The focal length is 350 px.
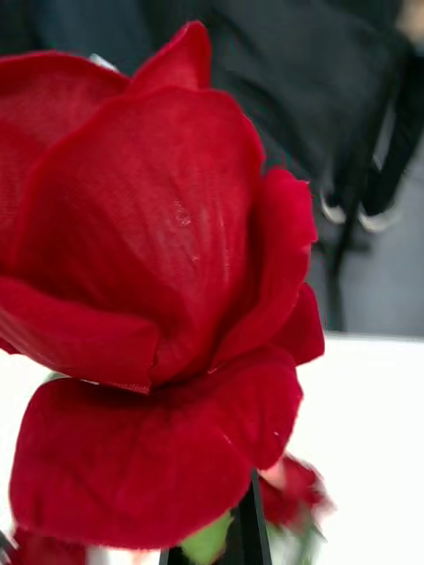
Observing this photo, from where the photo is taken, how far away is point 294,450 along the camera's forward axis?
40.7 centimetres

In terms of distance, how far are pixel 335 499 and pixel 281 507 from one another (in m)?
0.089

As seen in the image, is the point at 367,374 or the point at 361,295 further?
the point at 361,295

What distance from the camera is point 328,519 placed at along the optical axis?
14.15 inches

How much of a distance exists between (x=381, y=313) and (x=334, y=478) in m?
1.186

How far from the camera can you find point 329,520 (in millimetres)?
359

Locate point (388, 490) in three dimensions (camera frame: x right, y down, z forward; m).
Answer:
(0.197, 0.225, 0.374)

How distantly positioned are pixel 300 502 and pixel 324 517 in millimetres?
67

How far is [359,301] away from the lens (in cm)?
146.4

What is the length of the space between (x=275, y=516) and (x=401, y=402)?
0.230 metres

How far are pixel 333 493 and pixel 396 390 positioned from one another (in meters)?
0.159

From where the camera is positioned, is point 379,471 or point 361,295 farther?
point 361,295

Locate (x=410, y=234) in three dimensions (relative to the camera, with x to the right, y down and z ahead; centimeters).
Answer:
(96.5, -23.5, 163.9)

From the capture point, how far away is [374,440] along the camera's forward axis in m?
0.410

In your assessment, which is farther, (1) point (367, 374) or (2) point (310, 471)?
(1) point (367, 374)

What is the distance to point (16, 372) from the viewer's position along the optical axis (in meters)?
0.504

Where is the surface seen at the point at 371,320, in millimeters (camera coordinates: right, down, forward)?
(664, 151, 1400)

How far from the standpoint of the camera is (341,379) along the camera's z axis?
0.465 metres

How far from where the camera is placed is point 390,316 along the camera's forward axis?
1.410 meters

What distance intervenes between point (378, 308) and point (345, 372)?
1.097 metres

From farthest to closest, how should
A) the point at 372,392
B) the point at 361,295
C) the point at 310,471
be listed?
1. the point at 361,295
2. the point at 372,392
3. the point at 310,471

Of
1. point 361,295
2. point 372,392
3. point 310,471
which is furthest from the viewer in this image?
point 361,295

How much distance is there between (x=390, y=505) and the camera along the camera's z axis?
0.364 m
